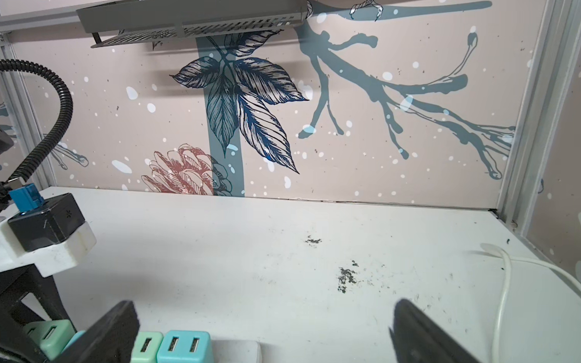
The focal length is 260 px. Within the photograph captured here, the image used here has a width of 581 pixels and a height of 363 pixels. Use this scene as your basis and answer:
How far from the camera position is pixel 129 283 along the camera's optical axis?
37.7cm

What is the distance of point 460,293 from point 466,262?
73mm

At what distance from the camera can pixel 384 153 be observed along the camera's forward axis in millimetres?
589

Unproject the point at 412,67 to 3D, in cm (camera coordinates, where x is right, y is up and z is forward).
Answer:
(23.4, 21.0, 52.1)

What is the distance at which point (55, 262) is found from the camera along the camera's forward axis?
17.1 cm

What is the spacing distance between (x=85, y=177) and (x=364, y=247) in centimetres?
79.4

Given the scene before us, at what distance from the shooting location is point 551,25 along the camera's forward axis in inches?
17.76

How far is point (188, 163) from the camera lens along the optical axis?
66.5 cm

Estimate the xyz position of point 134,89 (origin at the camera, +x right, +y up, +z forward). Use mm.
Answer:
(-402, 221, 613)

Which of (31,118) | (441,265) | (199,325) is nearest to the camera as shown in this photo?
(199,325)

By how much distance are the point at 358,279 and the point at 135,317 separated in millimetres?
346

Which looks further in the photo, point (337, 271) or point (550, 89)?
point (550, 89)

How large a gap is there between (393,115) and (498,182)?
0.24 metres

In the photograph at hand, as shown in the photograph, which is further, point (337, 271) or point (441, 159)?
point (441, 159)

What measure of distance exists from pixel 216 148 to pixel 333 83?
316mm

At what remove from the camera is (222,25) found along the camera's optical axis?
1.284ft

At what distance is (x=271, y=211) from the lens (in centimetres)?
56.2

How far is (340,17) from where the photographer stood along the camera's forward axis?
0.51 meters

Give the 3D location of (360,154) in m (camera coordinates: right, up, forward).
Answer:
(0.152, 0.060, 0.597)

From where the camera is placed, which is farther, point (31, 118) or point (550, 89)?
point (31, 118)

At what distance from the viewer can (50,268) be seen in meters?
0.17

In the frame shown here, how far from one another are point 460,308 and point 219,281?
31.6cm

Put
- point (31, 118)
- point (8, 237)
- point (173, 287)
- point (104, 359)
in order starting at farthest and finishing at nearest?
point (31, 118)
point (173, 287)
point (8, 237)
point (104, 359)
